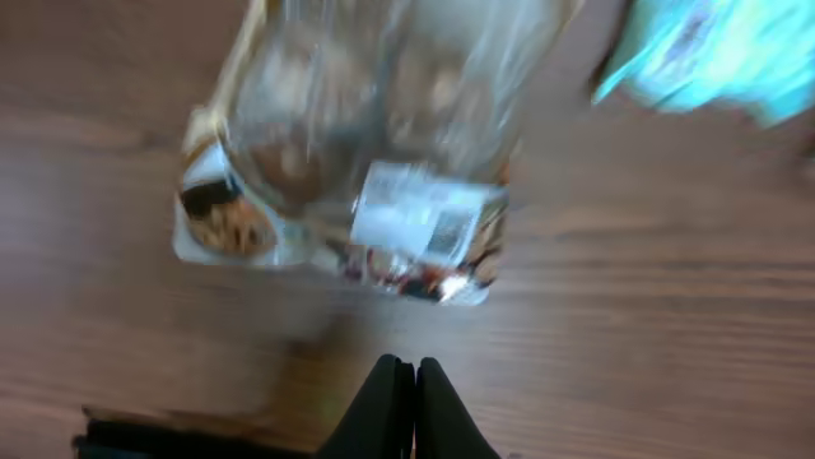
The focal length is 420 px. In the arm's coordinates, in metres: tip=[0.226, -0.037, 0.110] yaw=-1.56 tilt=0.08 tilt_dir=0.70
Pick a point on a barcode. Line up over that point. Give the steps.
Barcode: pixel (446, 242)
Spot straight below the gripper: (417, 236)
Error right in the picture: about 0.013 m
Error up in the picture: about -0.003 m
Picture right, in the arm's axes = (cos(yaw), sin(yaw)) = (cos(-1.56), sin(-1.56)) = (0.011, -1.000)
Picture up, in the arm's axes = (-sin(yaw), cos(yaw)) = (1.000, 0.011)
Move = error right * picture right + error up * picture up = 0.013 * (0.011, -1.000) + (-0.003) * (1.000, 0.011) = (-0.003, -0.013) m
Goal = tip + move = (0.226, -0.037) + (-0.003, -0.013) = (0.223, -0.050) m
Length of the move = sqrt((-0.003)^2 + (-0.013)^2) = 0.013 m
Lined up before the move (within 0.02 m)? 0.013 < 0.02, so yes
